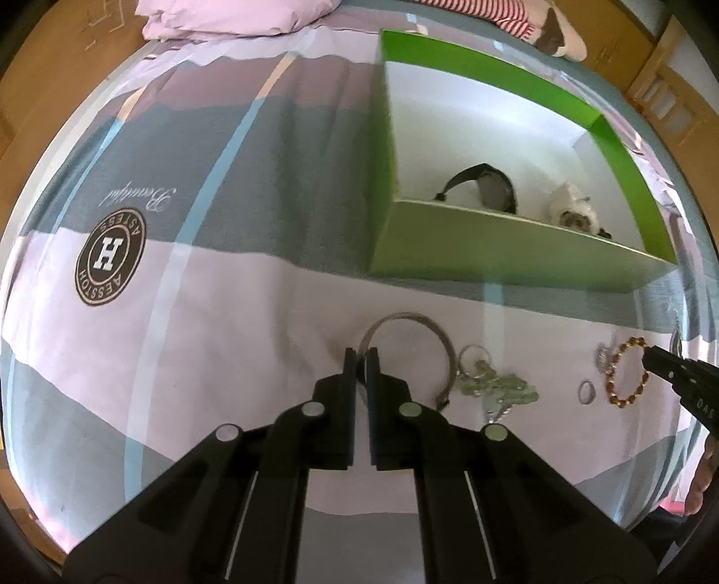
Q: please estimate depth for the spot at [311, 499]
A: Around 11.3 centimeters.
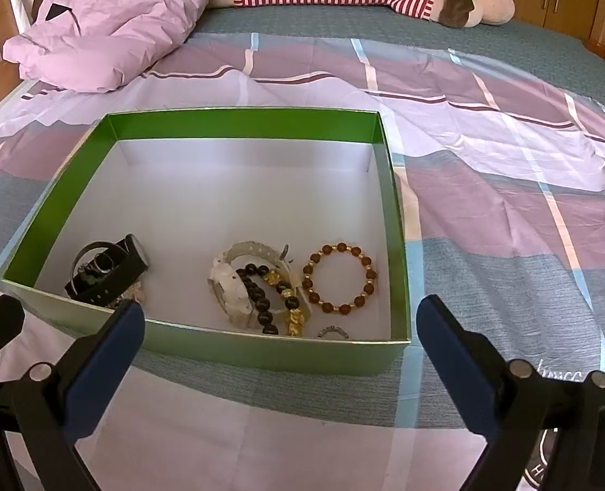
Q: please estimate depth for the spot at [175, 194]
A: Around 31.3 centimeters.
